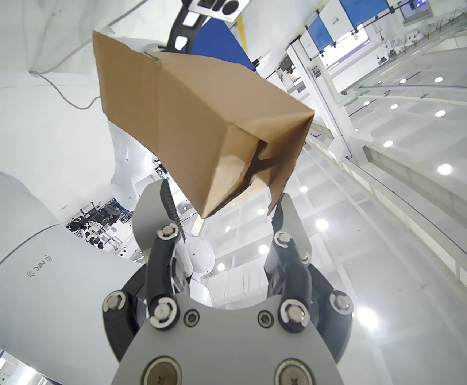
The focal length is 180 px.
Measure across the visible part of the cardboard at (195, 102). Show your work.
Real size ≈ 10.6 cm
Opposite edges: (176, 182), (207, 56)
Size in pixels = √((207 - 176)² + (182 - 56)²) = 130 px
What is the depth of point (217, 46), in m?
0.879
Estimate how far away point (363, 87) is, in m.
5.787
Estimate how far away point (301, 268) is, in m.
0.079
